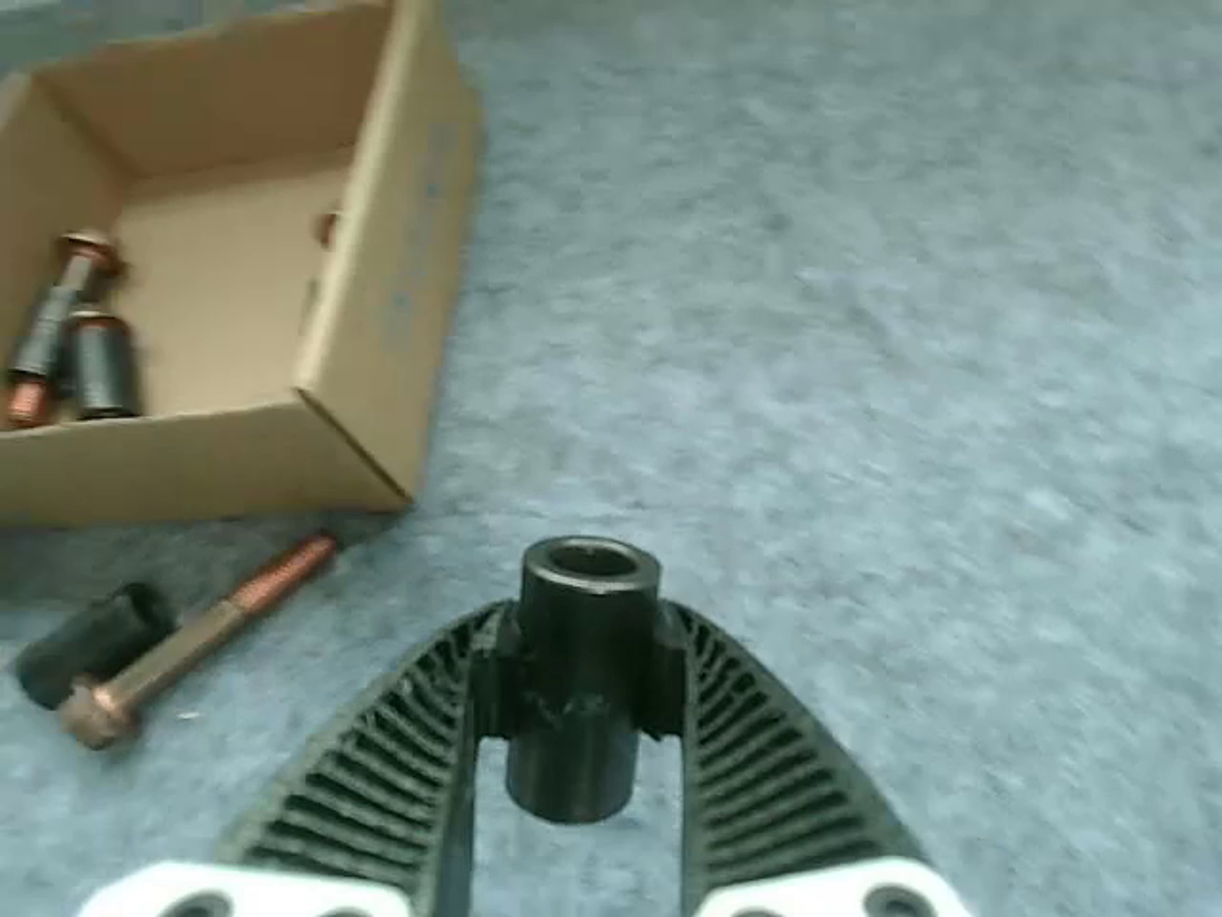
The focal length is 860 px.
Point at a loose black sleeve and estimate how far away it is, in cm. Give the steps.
Location: (84, 646)
Edges: (73, 615), (116, 675)
Size in the image = sqrt((116 - 73)^2 + (675 - 615)^2) = 74 px
Real size: about 1.9 cm
Depth = focal length * real size / size in the image = 860 * 1.9 / 74 = 22.1 cm
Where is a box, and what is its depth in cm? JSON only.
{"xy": [411, 228], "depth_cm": 23.8}
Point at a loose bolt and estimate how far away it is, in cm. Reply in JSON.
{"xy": [189, 640], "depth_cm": 21.6}
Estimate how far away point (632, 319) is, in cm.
24.6
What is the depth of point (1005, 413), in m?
0.20
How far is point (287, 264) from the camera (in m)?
0.29
